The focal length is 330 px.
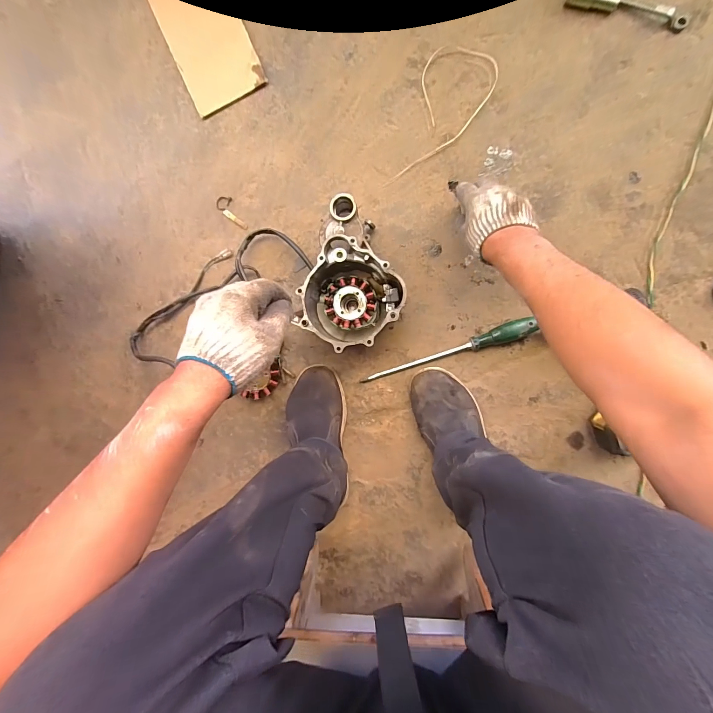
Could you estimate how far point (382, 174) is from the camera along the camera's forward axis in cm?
58.1

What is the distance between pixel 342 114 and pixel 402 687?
0.77 m

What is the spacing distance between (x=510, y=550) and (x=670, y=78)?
0.77m

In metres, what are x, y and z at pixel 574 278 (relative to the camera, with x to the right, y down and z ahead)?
(0.230, -0.083, 0.351)

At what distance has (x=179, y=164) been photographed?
1.997ft

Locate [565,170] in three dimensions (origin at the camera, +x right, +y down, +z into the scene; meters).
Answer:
(0.351, -0.312, 0.558)

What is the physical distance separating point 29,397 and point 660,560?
94.2cm

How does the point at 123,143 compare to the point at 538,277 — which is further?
the point at 123,143

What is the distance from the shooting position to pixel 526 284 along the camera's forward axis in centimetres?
39.0

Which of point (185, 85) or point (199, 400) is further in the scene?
point (185, 85)

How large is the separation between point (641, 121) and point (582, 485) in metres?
0.65

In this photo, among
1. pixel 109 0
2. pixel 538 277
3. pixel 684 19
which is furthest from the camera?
pixel 109 0

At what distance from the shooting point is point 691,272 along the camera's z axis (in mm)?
550

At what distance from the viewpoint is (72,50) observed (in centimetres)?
61.8

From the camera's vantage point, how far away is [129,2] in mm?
594

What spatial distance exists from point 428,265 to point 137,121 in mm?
596

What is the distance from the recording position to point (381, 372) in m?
0.59

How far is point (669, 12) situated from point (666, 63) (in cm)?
6.7

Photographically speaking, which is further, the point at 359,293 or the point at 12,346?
the point at 12,346

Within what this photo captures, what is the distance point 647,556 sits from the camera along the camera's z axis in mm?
155

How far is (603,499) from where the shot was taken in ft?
0.66

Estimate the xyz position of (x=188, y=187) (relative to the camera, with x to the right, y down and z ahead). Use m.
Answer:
(-0.307, -0.310, 0.609)

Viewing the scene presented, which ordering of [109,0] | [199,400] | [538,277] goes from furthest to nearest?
[109,0] → [538,277] → [199,400]
